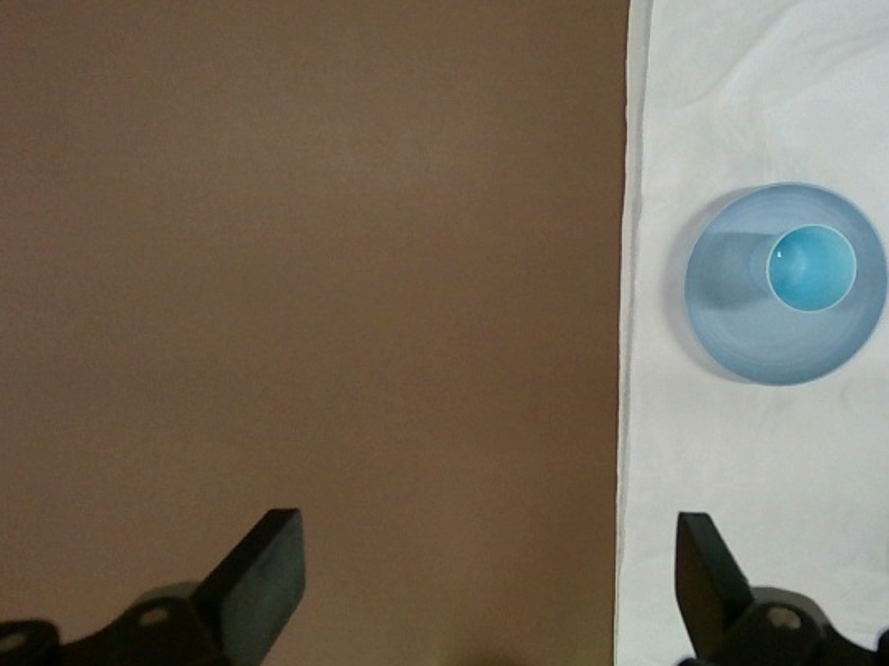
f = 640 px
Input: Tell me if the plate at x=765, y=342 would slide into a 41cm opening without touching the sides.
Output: yep
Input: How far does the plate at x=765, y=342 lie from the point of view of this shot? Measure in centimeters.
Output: 63.1
